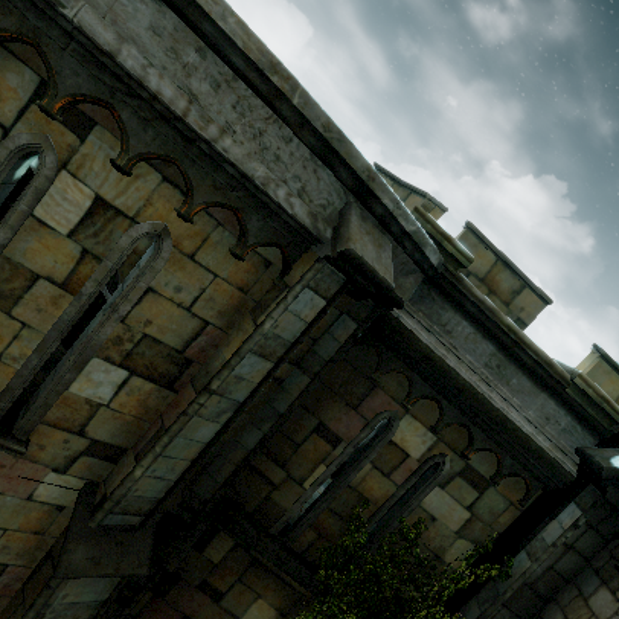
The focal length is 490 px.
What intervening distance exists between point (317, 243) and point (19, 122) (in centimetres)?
250

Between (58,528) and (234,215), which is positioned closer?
(234,215)

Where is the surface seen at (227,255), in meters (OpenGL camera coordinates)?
(-0.74, 0.49, -4.93)

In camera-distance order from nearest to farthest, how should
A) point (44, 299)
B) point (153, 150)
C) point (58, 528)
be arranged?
point (153, 150) < point (44, 299) < point (58, 528)

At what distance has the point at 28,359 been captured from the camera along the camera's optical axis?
475 cm

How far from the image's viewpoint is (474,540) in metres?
6.54

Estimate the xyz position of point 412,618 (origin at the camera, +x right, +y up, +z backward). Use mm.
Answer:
(1550, -4665, -6744)

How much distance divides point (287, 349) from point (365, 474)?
250 centimetres

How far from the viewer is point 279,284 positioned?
16.9 feet

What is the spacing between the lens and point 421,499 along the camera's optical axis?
6.56 meters

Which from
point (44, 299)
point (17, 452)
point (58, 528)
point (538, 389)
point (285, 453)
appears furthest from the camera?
point (285, 453)

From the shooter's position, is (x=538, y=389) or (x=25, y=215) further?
(x=538, y=389)

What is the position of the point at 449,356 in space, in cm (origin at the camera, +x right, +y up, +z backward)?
(185, -62, -619)

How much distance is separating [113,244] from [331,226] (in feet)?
6.35

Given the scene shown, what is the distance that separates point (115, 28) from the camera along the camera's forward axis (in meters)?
3.94

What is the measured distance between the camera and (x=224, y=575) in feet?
22.7

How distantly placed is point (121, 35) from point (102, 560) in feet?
16.3

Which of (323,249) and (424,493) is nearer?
(323,249)

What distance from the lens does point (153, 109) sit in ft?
13.8

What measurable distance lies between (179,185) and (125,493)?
3.27m

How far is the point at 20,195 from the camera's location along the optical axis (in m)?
4.40

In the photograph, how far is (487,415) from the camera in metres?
6.07

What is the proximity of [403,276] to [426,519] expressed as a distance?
3.54 metres
